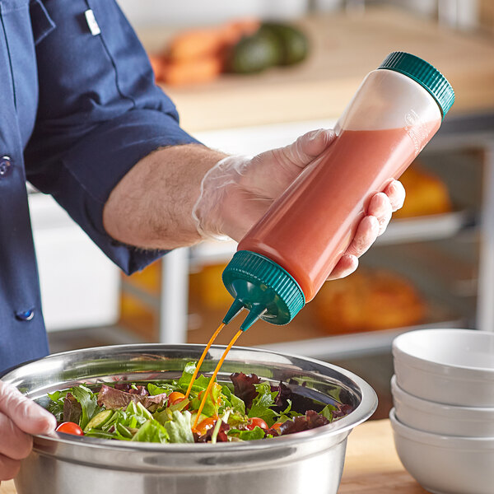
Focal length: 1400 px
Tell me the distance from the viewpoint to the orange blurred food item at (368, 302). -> 255.7 cm
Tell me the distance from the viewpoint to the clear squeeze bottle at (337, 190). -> 106.8 cm
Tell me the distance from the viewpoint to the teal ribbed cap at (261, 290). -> 103.0 cm
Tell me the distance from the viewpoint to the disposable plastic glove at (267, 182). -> 122.2 cm
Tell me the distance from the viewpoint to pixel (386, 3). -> 295.5 cm
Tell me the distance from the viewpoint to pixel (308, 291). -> 104.9 cm
